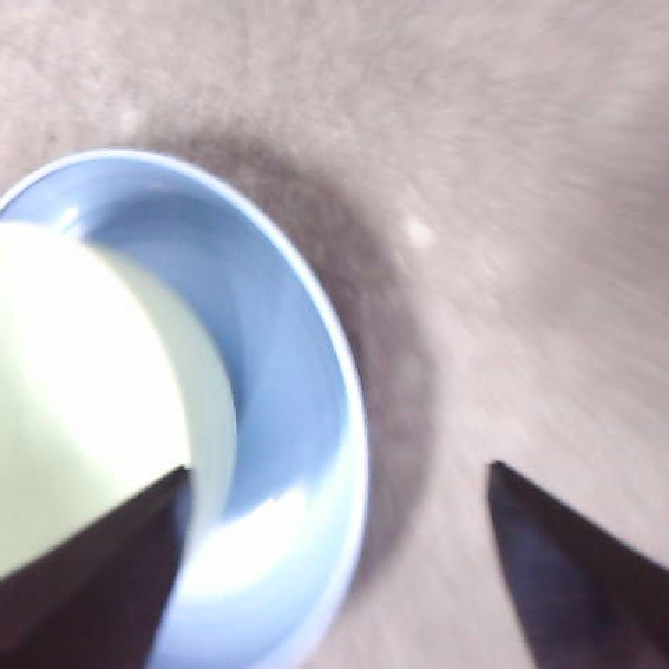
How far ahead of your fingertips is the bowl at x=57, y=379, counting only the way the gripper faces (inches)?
4.5 inches
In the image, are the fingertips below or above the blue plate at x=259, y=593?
above
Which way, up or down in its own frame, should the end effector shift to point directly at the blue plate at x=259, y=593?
down
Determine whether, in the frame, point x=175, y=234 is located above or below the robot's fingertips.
above
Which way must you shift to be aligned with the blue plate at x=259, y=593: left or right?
left
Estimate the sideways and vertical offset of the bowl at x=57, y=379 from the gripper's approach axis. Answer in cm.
left 10.7 centimetres, then down 3.1 centimetres
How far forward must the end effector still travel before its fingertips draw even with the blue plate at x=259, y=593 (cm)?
6.7 centimetres
